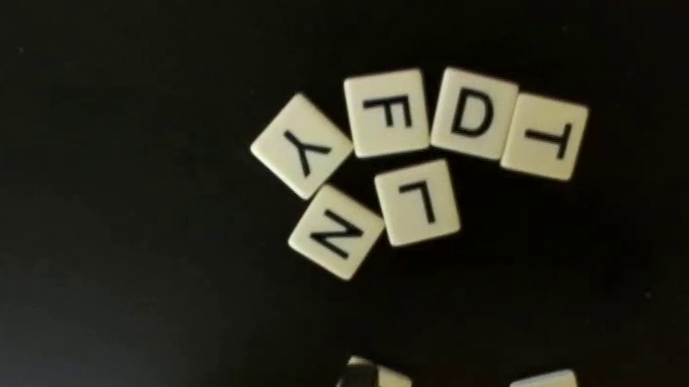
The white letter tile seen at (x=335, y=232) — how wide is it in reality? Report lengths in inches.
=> 0.8 in
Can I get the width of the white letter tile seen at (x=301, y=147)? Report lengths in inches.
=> 0.7 in
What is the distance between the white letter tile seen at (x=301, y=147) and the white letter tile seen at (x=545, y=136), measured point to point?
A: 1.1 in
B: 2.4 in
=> B
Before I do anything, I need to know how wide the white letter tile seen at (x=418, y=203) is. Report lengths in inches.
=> 0.8 in
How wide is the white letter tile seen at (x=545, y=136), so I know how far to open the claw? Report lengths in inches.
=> 0.7 in
